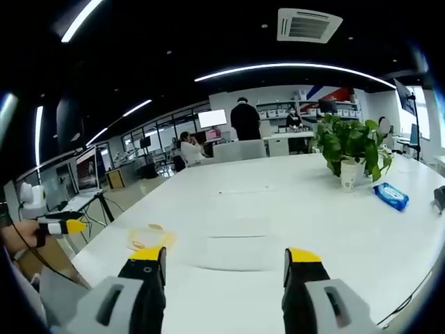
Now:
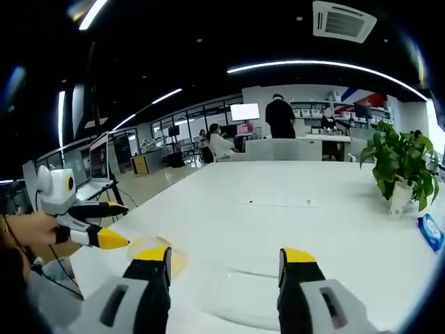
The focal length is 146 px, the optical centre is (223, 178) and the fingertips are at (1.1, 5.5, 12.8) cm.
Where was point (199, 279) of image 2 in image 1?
[187, 246]
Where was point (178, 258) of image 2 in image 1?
[168, 237]
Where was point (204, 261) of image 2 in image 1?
[189, 235]
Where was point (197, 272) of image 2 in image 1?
[185, 242]
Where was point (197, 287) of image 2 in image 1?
[186, 251]
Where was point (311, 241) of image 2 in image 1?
[272, 215]
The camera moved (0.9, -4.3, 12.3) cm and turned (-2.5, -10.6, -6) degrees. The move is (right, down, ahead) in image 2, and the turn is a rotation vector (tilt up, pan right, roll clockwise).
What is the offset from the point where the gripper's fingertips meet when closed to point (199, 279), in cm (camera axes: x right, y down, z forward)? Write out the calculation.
In image 1: (187, 246)
Lens distortion: too large to triangulate
Depth ≈ 24.0 cm
Right of the camera ≈ -4.7 cm
Down from the camera ≈ 20.2 cm
From the fingertips = (right, down, depth) - fingertips = (-4.7, 20.2, 24.0) - (1.1, 5.5, 12.8) = (-5.8, 14.7, 11.2) cm
Would closing now pinch that exact spot? no
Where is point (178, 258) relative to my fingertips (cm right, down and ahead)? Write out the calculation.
In image 1: (168, 237)
Lens distortion: too large to triangulate
Depth ≈ 29.8 cm
Right of the camera ≈ -10.7 cm
Down from the camera ≈ 19.1 cm
From the fingertips = (right, down, depth) - fingertips = (-10.7, 19.1, 29.8) - (1.1, 5.5, 12.8) = (-11.8, 13.6, 17.0) cm
Would closing now pinch that exact spot? no
